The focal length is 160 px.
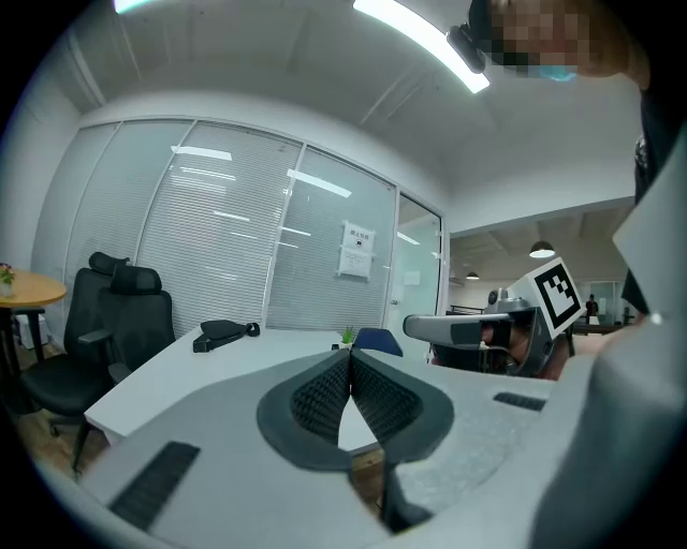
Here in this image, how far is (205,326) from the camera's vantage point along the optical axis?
67.5 centimetres

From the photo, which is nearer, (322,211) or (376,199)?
(322,211)

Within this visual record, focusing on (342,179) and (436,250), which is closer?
(342,179)

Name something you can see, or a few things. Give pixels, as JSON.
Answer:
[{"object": "slatted glass wall", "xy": [227, 237]}]

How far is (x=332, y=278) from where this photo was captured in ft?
4.28

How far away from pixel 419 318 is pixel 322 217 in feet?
4.14

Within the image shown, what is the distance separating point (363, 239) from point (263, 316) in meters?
1.03

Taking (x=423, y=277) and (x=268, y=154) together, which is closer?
(x=268, y=154)

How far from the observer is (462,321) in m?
0.13

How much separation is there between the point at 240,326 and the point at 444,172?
324.8 cm

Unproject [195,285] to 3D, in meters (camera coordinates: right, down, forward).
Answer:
(-1.010, 0.086, 0.871)

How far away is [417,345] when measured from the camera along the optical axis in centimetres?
177.9

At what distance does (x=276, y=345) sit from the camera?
807mm

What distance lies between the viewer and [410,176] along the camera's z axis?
1.75 meters

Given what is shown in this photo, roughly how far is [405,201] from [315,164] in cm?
109.4

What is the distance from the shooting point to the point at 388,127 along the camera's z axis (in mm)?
1629

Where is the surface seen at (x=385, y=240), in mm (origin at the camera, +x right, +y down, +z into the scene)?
(405, -321, 1553)

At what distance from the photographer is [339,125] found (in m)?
1.37
